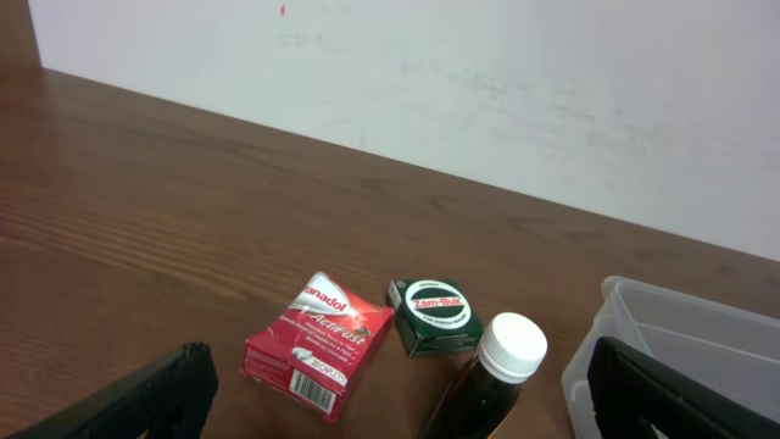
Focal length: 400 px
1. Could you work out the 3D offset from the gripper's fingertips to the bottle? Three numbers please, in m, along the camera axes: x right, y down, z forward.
(0.056, 0.038, 0.095)
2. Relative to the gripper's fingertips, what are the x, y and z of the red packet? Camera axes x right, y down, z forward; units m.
(-0.047, 0.048, 0.163)
